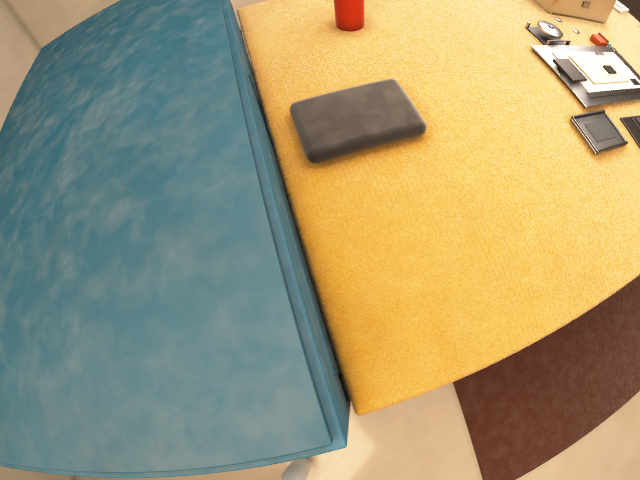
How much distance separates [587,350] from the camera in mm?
1019

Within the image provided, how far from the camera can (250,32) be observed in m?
0.806

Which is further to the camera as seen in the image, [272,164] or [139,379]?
[272,164]

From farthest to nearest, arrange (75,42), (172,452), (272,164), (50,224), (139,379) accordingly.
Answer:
(75,42), (272,164), (50,224), (139,379), (172,452)

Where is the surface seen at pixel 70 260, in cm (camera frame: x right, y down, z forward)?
(-32.4, 2.7, 34.3)

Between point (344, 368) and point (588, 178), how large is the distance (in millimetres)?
625

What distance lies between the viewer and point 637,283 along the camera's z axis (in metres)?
1.079

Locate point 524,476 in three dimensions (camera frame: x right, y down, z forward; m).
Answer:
(0.793, 0.917, 0.874)

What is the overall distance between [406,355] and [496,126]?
495 millimetres

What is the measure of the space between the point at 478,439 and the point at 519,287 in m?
0.862

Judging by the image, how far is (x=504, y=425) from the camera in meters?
0.969

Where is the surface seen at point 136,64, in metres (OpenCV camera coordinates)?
(-0.346, -0.331, 0.495)

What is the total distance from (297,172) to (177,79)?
269 mm

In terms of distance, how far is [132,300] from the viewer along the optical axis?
314mm

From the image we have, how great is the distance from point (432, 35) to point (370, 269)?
26.50 inches

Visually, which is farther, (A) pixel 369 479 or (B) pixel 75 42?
(A) pixel 369 479

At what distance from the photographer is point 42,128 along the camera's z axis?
0.473 m

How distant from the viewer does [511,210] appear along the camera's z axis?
0.522 meters

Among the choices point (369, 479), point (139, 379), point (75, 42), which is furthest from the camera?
point (369, 479)

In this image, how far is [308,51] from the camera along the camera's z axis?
737 millimetres

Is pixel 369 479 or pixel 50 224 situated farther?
pixel 369 479

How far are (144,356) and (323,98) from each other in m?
0.547

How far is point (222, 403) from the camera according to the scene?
10.53 inches
